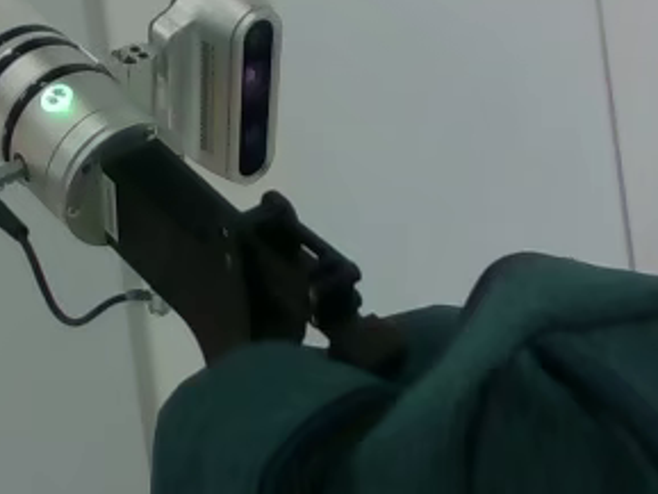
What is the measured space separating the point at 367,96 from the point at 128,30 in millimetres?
470

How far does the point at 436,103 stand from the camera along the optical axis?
0.94 metres

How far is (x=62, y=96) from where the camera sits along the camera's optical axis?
53.6 cm

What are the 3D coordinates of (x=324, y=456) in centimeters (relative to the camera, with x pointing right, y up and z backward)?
(-0.1, -5.0, -32.9)

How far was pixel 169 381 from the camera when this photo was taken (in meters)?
1.45

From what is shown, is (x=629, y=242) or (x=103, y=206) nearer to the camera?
(x=103, y=206)

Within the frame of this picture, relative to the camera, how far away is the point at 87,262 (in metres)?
1.49

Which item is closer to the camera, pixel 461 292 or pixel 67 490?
pixel 461 292

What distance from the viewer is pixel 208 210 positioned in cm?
48.9

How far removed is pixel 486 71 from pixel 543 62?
0.05 m

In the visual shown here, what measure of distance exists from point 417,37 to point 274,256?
1.668ft

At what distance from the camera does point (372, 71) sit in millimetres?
1003

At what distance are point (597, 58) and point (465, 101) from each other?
12.4 cm

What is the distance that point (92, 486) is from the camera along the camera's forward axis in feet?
4.88

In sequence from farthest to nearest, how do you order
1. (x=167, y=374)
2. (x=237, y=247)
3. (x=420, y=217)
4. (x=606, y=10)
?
(x=167, y=374), (x=420, y=217), (x=606, y=10), (x=237, y=247)

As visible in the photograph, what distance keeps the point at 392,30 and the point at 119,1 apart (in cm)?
51.1

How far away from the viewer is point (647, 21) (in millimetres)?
776

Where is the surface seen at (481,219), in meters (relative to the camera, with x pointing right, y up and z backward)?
(0.099, 0.017, -0.919)

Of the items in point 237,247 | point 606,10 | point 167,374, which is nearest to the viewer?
point 237,247

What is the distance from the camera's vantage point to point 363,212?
1040mm

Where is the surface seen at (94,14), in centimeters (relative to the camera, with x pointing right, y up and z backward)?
(-25.4, 25.1, -149.5)

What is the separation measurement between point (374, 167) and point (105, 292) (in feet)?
1.85

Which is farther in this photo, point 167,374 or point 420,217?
point 167,374
